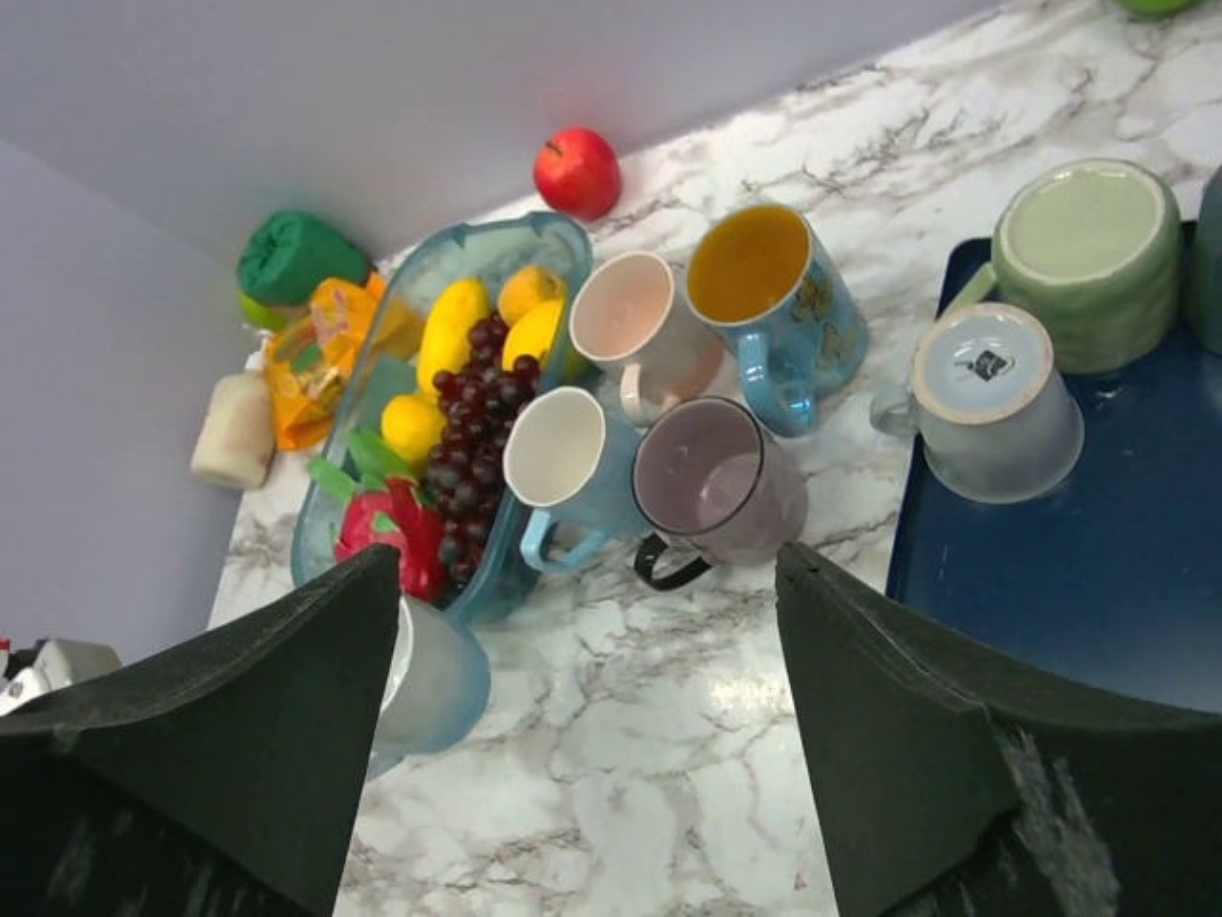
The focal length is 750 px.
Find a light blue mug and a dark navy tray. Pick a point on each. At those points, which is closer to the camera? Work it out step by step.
Light blue mug: pixel (569, 453), depth ≈ 51.3 cm
Dark navy tray: pixel (1089, 581), depth ≈ 39.3 cm
Compare the depths: 39.3 < 51.3
Answer: dark navy tray
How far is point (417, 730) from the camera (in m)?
0.408
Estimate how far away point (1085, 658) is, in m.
0.381
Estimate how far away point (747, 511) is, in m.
0.430
